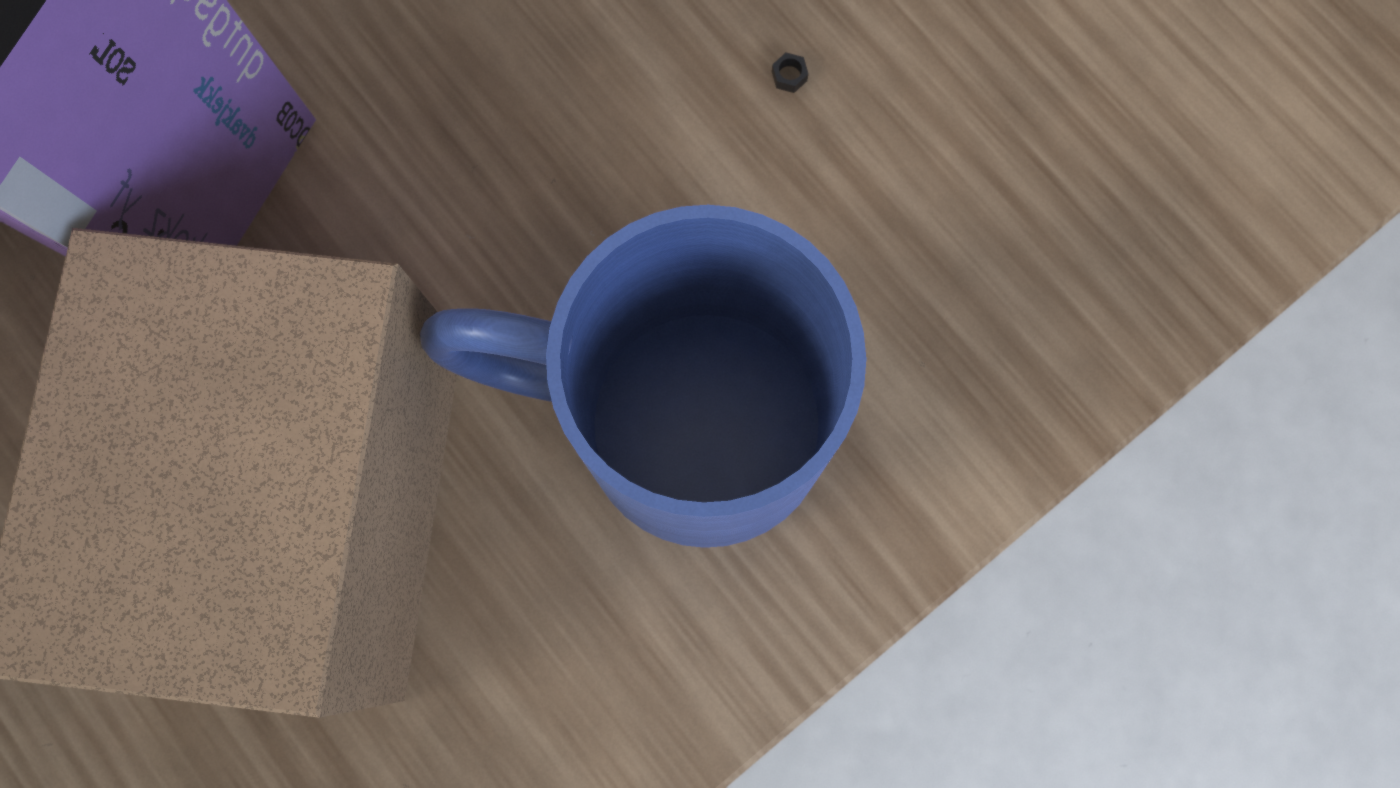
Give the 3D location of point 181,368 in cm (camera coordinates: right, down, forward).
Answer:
(-11.5, -0.6, 27.0)

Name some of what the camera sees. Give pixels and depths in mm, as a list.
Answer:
- mug (685, 369): 342 mm
- box (225, 479): 265 mm

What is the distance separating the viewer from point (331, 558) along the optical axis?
0.26 meters

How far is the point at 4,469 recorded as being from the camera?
1.121ft

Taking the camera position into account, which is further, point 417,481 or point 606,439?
point 606,439

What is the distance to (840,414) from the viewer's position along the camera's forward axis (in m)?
0.26

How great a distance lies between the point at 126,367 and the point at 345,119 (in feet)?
0.40

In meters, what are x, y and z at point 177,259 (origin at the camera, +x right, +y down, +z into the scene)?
(-0.118, -0.030, 0.275)

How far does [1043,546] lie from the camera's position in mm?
1009

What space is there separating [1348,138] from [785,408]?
7.35 inches

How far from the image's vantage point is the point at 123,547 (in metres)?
0.26

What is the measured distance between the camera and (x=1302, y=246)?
352 millimetres

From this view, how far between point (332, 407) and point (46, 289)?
5.56 inches

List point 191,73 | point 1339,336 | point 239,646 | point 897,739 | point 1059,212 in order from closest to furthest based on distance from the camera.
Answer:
1. point 239,646
2. point 191,73
3. point 1059,212
4. point 897,739
5. point 1339,336

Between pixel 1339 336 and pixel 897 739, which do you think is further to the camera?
pixel 1339 336

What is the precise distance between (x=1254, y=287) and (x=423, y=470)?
0.787 feet

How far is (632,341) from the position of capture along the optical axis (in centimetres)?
34.2

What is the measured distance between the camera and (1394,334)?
104.3cm
